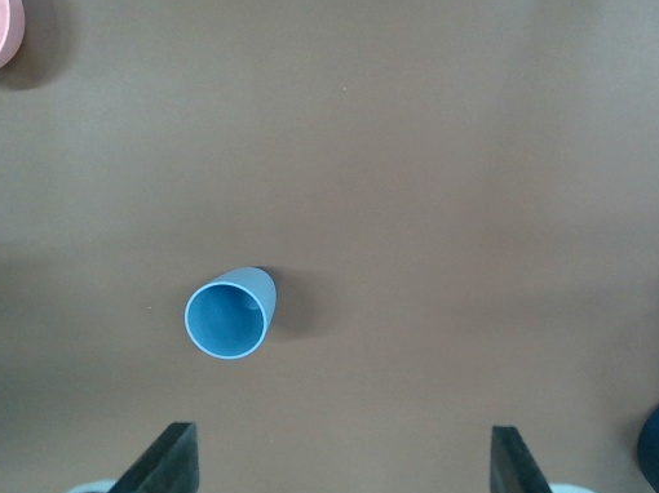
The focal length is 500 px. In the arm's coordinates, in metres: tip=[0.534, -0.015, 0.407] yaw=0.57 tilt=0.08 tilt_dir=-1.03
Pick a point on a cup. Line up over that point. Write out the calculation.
Cup: pixel (228, 318)
Where the gripper would land: (369, 238)
Gap right in the picture ≈ -0.152 m
Gap up in the picture ≈ -0.078 m
Picture right, in the arm's axes = (cos(yaw), sin(yaw)) = (cos(0.57), sin(0.57)) = (0.842, 0.540)
Picture up, in the arm's axes = (-sin(yaw), cos(yaw)) = (-0.540, 0.842)
Move = gap right × picture right + gap up × picture up = -0.152 × (0.842, 0.540) + (-0.078) × (-0.540, 0.842) = (-0.086, -0.148) m
Target = tip + move = (0.534, -0.015) + (-0.086, -0.148) = (0.448, -0.163) m
Distance to move = √((-0.086)² + (-0.148)²) = 0.171 m
Lined up already (within 0.02 m)? 0.171 ≥ 0.02, so no
